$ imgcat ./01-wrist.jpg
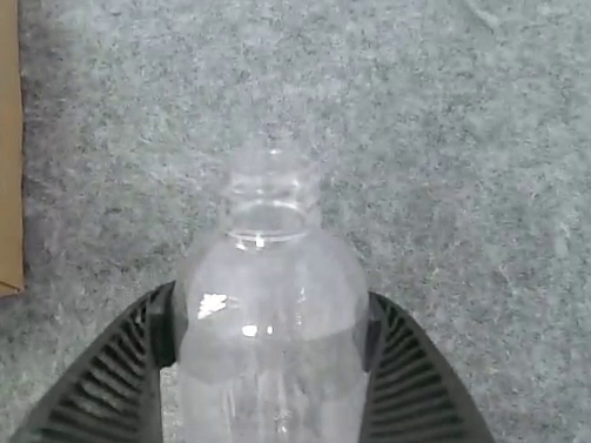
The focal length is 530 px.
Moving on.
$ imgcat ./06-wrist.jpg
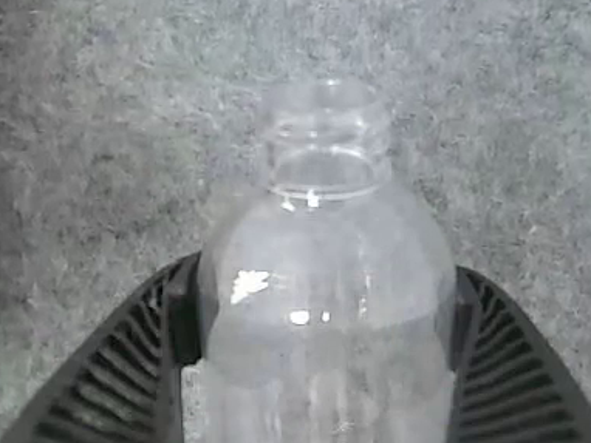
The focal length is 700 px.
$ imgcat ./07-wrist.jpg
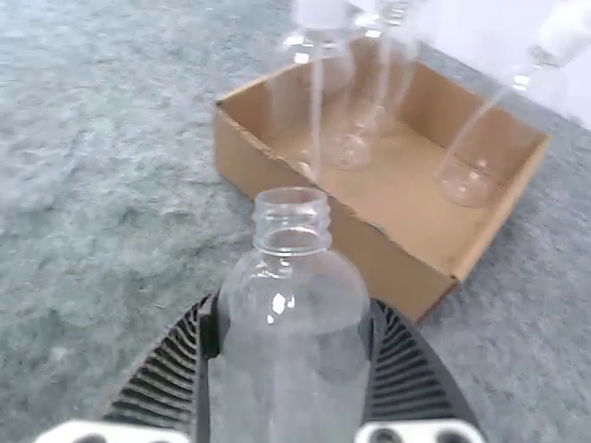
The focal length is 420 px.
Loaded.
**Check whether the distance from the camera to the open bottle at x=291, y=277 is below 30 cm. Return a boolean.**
True

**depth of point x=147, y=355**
Approximately 9.5 cm

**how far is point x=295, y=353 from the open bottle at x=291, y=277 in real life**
Approximately 2.0 cm

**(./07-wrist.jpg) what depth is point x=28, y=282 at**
Approximately 20.0 cm

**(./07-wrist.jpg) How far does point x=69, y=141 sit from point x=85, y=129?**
Approximately 1.4 cm

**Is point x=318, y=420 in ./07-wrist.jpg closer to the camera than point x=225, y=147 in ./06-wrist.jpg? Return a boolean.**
True

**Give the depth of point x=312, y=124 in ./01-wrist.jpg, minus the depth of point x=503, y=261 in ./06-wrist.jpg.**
3.4 cm

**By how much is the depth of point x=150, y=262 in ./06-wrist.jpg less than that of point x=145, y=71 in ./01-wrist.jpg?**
3.4 cm

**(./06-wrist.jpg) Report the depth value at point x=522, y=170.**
Approximately 21.4 cm

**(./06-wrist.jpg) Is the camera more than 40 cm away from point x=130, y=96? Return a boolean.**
False

